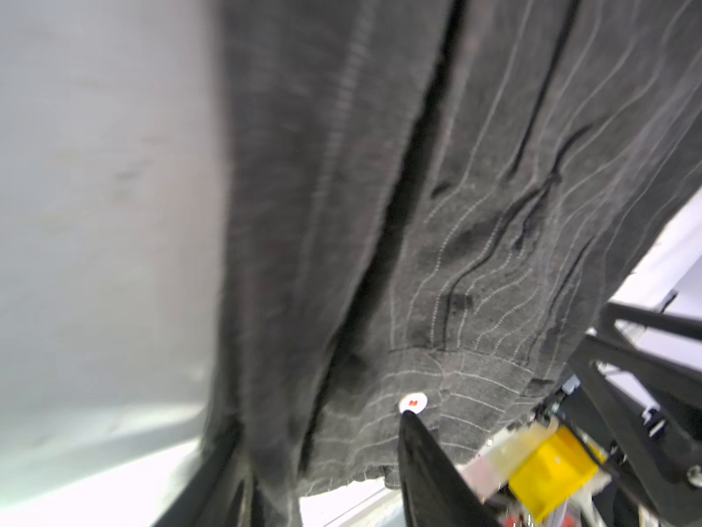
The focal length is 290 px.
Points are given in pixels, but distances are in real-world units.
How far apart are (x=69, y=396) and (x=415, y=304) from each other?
0.291 feet

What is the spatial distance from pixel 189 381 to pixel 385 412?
70 millimetres

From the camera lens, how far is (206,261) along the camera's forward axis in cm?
6.1

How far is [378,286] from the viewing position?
0.082 m

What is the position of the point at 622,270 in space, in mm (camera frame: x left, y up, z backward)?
(-126, -3, -147)

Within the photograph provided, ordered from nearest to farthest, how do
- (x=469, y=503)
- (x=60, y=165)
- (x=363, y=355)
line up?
1. (x=60, y=165)
2. (x=469, y=503)
3. (x=363, y=355)

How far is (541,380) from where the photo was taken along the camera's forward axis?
16.5 cm

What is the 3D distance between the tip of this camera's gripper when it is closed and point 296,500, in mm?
35

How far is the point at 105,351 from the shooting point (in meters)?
0.059

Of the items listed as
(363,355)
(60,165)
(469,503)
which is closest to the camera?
(60,165)

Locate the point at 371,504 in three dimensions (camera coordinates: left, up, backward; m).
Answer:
(-0.015, -0.181, -0.241)

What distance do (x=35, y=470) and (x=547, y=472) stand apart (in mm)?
895

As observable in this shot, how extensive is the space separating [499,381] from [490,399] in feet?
0.034

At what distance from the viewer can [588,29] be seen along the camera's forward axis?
0.213 feet

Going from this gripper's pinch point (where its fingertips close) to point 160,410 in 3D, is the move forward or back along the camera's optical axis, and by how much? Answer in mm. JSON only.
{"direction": "back", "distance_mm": 19}

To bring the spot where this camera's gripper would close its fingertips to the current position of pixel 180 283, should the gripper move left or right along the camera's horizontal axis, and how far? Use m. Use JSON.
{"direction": "left", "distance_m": 0.029}

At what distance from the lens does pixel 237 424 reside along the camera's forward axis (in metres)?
0.083

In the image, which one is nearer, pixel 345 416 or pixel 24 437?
pixel 24 437

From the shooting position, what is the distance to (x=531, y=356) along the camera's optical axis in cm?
14.2

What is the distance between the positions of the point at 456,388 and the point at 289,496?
74mm

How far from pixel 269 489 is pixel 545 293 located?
0.121 metres

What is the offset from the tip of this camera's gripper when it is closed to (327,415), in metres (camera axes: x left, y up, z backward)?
(0.001, 0.002, -0.005)

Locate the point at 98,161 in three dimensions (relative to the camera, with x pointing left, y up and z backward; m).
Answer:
(0.039, 0.015, -0.043)

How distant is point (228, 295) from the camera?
67mm

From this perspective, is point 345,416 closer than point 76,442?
No

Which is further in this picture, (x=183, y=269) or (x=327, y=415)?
(x=327, y=415)

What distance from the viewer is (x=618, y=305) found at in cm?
19.5
